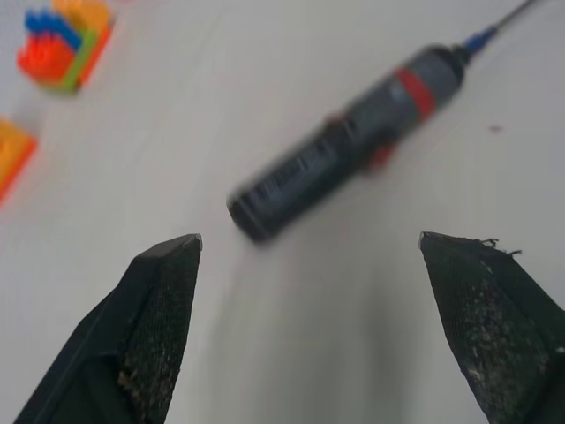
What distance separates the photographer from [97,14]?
31.3 cm

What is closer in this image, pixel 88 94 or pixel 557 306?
pixel 557 306

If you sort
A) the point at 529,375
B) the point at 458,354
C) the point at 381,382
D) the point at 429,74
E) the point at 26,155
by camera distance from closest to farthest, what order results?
the point at 529,375 < the point at 458,354 < the point at 381,382 < the point at 429,74 < the point at 26,155

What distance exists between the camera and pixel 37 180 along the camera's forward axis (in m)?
0.286

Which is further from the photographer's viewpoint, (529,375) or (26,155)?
(26,155)

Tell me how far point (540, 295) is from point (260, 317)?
138 millimetres

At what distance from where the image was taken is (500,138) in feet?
0.627

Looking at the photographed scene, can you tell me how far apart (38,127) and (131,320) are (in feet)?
1.111

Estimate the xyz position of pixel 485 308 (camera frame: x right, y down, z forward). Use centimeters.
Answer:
(4.2, 1.9, 7.0)

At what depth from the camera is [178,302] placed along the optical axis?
8.2 cm

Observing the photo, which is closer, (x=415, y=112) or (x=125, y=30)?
(x=415, y=112)

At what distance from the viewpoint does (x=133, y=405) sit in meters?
0.061

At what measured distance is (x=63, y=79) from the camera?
29.7 centimetres

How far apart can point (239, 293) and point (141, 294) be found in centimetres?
13.0

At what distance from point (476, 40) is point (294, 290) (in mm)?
179

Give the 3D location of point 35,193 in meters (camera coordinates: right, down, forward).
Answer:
(-0.204, -0.019, 0.281)

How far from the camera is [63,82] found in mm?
298

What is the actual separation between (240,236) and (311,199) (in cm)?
5.0

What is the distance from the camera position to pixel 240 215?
185mm

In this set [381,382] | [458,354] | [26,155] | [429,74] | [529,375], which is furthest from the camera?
[26,155]

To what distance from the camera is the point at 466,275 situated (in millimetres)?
78

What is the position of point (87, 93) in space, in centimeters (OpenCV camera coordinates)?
(-18.1, -11.4, 31.7)
